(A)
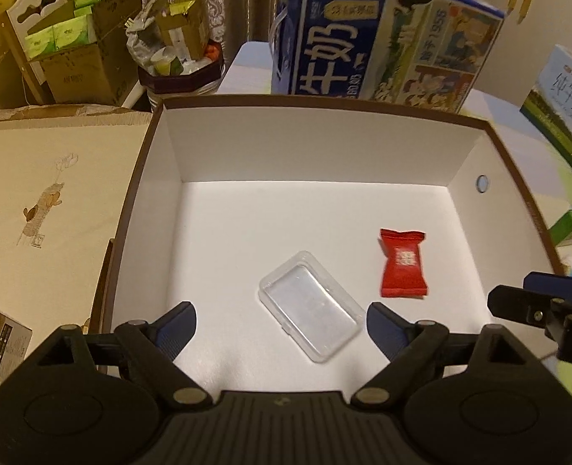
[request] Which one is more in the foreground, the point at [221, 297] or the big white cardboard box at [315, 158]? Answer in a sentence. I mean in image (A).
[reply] The nearer one is the point at [221, 297].
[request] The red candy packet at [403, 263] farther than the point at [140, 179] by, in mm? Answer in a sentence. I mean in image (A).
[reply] It's 79 mm deeper.
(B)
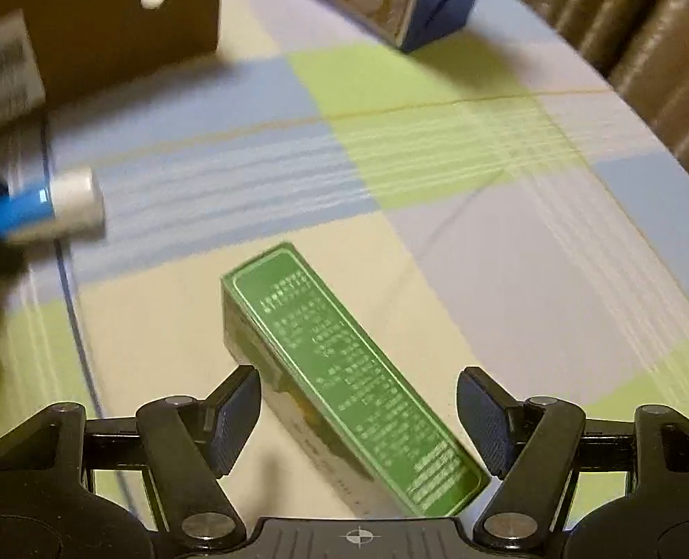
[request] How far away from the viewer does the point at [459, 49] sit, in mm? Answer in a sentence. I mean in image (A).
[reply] The camera is 302 mm from the point at [459, 49].
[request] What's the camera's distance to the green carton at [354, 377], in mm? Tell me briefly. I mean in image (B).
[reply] Estimated at 164 mm.
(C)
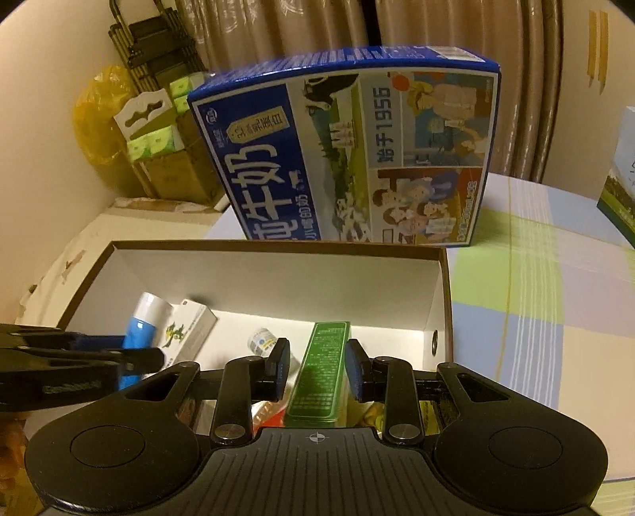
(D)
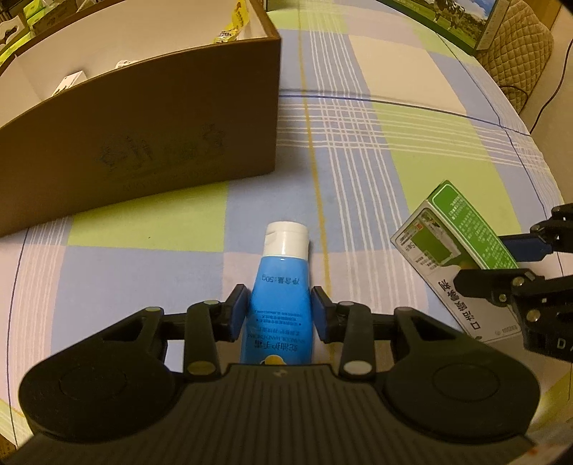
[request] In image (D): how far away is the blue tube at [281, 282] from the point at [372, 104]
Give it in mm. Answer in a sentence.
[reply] I'd say 220 mm.
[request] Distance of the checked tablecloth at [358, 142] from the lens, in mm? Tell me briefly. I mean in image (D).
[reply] Estimated at 231 mm.
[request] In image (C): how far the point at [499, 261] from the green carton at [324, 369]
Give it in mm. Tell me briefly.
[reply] Straight line: 265 mm.
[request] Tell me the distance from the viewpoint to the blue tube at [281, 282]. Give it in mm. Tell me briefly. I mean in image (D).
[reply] 147 mm, roughly.
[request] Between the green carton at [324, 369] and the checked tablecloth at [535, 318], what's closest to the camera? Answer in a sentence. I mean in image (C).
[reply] The green carton is the nearer one.
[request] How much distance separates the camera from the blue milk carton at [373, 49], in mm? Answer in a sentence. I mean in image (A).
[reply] The camera is 299 mm from the blue milk carton at [373, 49].
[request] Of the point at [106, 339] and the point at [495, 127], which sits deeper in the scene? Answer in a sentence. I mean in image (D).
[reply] The point at [495, 127] is further away.
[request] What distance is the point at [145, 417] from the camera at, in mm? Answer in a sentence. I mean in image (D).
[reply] Its depth is about 40 mm.
